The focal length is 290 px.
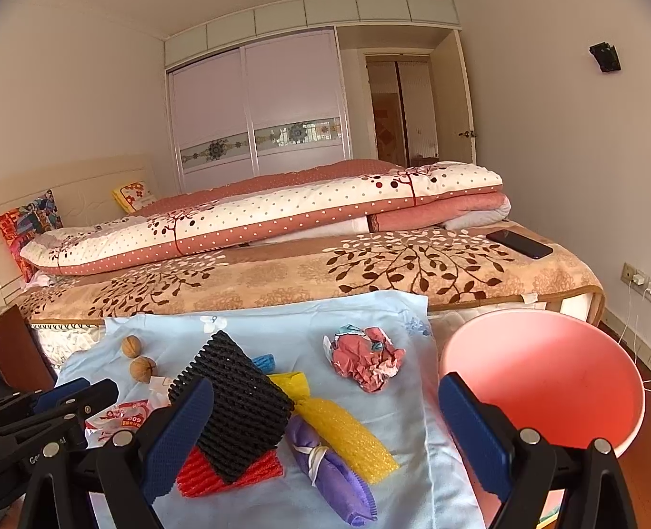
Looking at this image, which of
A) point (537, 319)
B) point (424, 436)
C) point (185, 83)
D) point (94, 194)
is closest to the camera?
point (424, 436)

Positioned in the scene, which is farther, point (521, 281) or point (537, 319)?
point (521, 281)

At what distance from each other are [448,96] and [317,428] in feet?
10.49

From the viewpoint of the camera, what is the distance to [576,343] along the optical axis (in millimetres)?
243

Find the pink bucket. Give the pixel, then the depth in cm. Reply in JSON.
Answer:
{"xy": [544, 377], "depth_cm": 27.6}

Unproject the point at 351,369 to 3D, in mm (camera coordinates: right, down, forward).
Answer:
(25, 100, 267)

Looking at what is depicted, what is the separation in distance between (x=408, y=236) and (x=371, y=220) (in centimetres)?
9.6

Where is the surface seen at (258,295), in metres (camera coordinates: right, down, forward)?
(-0.116, 0.053, 0.498)

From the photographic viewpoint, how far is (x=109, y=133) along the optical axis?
5.224ft

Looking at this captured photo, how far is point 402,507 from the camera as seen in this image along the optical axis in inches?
5.52

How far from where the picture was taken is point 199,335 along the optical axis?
1.296 feet

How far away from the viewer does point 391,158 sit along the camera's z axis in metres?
3.40

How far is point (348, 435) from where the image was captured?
0.557ft

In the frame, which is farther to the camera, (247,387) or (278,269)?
(278,269)

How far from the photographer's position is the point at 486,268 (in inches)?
18.18

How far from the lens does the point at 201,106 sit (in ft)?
8.01

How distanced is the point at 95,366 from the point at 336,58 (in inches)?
111.58

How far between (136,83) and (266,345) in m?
2.83

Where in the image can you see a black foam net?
(235,415)
